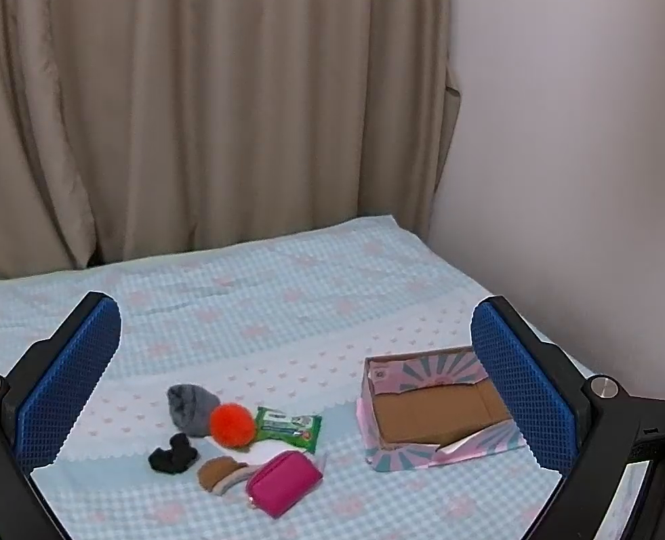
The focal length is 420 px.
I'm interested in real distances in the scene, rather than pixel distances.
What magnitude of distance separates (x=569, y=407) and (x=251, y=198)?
1.13m

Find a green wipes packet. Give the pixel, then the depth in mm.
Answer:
[289,426], 701 mm

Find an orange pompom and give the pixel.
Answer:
[232,423]

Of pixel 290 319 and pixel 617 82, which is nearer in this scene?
pixel 617 82

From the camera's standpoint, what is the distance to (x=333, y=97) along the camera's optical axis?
106.9cm

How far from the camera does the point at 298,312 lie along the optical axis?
97.0 centimetres

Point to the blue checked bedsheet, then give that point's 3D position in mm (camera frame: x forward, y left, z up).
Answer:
[230, 320], at (936, 228, -119)

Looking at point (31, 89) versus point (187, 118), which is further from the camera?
point (187, 118)

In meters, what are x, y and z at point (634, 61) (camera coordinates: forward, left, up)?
(0.582, -0.604, 0.358)

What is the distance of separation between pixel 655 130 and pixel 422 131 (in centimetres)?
73.2

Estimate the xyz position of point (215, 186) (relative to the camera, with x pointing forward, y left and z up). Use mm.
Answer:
(1058, 307, 216)

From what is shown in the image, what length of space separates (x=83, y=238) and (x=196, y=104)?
1.492ft

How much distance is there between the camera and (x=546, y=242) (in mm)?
958

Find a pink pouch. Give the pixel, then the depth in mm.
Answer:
[285, 482], 577 mm

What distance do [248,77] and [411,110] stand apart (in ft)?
1.68

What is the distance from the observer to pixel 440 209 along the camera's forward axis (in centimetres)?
133.2

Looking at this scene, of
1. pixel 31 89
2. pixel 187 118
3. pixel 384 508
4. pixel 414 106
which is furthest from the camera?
pixel 414 106

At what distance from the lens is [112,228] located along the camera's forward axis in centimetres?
102.7

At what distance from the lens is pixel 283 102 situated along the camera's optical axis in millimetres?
1012

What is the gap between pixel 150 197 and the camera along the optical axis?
39.24 inches

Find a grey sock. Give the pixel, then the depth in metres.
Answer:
(191,406), 0.656 metres

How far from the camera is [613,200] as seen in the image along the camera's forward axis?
0.74 m
